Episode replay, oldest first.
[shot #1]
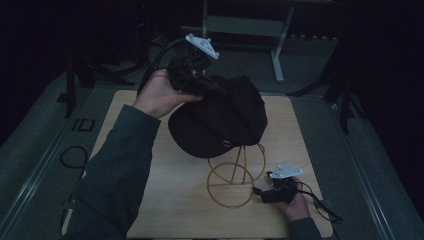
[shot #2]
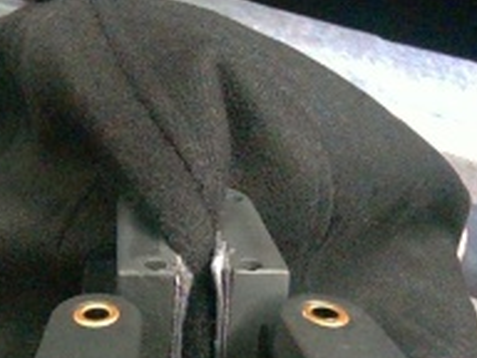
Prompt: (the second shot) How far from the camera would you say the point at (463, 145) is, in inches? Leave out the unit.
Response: 55.8

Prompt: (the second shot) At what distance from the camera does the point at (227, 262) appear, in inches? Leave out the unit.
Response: 3.4

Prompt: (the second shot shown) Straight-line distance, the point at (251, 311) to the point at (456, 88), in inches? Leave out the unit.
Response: 61.1

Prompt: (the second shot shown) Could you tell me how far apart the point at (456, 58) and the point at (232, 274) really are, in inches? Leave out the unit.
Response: 62.5

